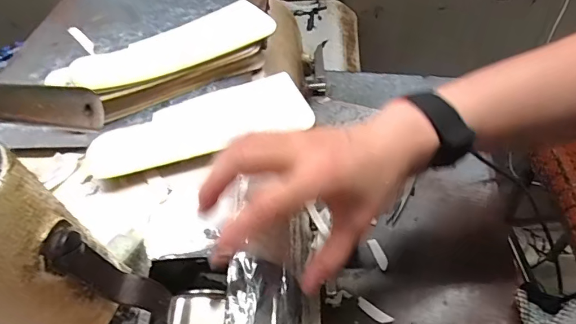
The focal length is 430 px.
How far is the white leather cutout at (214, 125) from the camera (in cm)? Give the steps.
Edge pixels: (85, 157), (305, 99)
Real span ≈ 18.7 cm
Apparent span = √((305 − 85)² + (157 − 99)²) = 228 px
Depth = focal length × real span / apparent span = 430 × 18.7 / 228 = 35.3 cm
